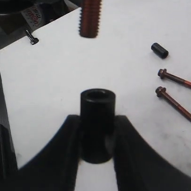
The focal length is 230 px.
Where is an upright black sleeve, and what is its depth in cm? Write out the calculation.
Location: (98, 106)
Endpoints: (96, 163), (98, 88)
Size in pixels = √((98 - 96)² + (163 - 88)²) = 75 px
Actual size ≈ 3.6 cm
Depth = focal length × actual size / size in pixels = 230 × 3.6 / 75 = 11.0 cm
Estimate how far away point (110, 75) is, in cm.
46.5
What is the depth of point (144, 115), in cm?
38.3
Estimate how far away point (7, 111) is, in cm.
49.3
